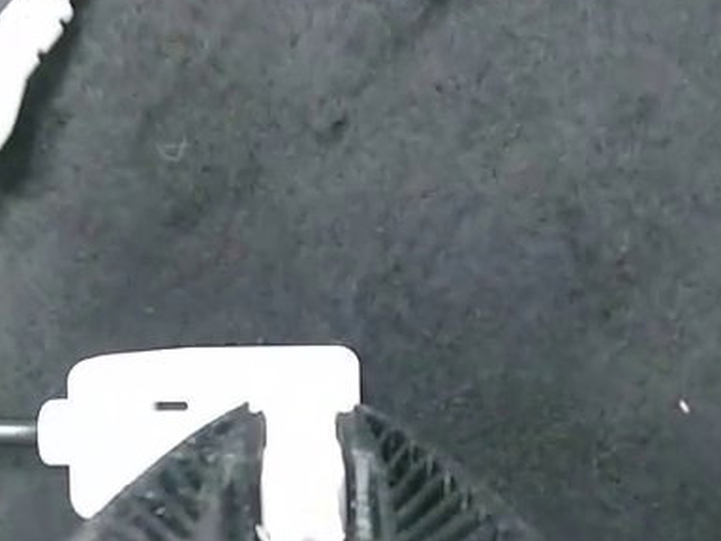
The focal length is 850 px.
If I'm looking through this camera, how far away is the point at <549, 44>?
=> Roughly 6.2 in.
Distance of the point at <85, 284> from the lens?
=> It's roughly 6.3 in from the lens.
Could you estimate how far the point at <400, 369> is from the camera?
=> Roughly 6.1 in from the viewpoint.
what is distance of the point at <6, 198> to the camera
=> About 6.4 in from the camera.
Which is nearer to us in this shot, the point at <425, 301> or the point at <320, 515>?
=> Going with the point at <320, 515>.
Report the depth value at the point at <611, 164>.
=> Depth: 6.1 in.
How far are the point at <320, 515> and the point at <400, 369> from each other?
=> Around 1.6 in.
